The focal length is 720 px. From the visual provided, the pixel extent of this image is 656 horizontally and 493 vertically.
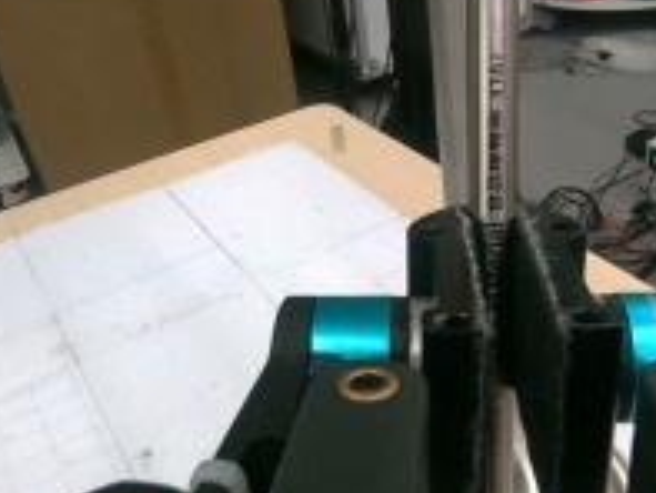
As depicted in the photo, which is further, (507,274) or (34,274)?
(34,274)

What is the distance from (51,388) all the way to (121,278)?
0.373ft

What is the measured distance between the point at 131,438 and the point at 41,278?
0.687 feet

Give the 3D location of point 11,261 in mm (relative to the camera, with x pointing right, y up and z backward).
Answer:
(-251, -12, -612)

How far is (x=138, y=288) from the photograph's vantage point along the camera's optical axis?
553 millimetres

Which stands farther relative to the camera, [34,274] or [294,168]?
[294,168]

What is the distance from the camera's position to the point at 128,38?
79.20 inches

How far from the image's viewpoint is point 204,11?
80.61 inches

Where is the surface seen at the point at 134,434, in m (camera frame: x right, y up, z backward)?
(-0.108, -0.107, -0.427)

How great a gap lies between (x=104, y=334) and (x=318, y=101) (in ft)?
6.484

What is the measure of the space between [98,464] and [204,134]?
1850 mm

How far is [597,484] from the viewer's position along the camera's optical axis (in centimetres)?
8.0

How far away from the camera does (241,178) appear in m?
0.680

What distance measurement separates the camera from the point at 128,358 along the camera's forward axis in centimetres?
48.6

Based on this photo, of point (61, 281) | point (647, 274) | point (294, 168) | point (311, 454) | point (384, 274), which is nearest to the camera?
point (311, 454)

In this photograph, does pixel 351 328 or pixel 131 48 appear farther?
pixel 131 48

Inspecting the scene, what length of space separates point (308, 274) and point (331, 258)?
0.078 ft

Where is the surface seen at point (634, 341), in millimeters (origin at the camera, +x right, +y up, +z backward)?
(36, -11, -82)

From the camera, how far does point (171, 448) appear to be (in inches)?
16.19

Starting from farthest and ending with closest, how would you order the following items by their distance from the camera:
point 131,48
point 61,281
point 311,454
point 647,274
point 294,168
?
point 131,48, point 647,274, point 294,168, point 61,281, point 311,454

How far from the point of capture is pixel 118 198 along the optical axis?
27.81 inches

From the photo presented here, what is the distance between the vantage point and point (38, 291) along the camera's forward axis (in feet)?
1.865

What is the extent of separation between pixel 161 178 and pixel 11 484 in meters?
0.380
